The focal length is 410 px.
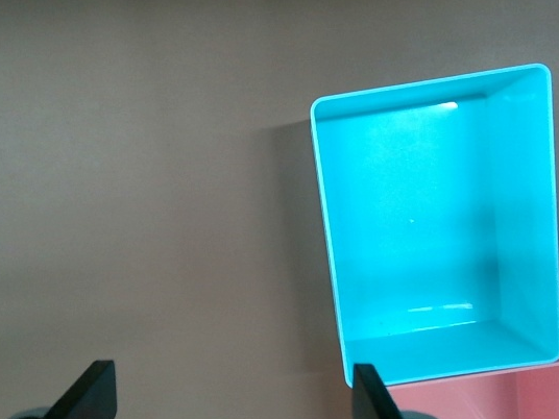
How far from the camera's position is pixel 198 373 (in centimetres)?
54.6

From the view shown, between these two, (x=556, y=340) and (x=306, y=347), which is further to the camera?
(x=306, y=347)

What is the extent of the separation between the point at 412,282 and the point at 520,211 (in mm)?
156

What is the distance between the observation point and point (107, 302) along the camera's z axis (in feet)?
1.74

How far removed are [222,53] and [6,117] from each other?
288 mm

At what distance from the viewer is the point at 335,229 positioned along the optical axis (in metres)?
0.53

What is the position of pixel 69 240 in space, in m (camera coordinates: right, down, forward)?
(-0.279, 0.041, 0.522)

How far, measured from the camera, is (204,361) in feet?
1.79

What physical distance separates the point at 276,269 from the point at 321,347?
12.6cm

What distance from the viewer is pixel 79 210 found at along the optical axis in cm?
51.8

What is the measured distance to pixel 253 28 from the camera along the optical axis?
1.650ft

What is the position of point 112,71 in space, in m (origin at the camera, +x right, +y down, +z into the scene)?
(-0.210, -0.173, 0.502)

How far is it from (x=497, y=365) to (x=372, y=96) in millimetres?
330

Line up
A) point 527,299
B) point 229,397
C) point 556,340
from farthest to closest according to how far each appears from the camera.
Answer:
1. point 229,397
2. point 527,299
3. point 556,340

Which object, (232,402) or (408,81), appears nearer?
(408,81)

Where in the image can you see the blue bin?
[330, 225]

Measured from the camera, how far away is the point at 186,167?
517 mm

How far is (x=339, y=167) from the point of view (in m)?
0.53
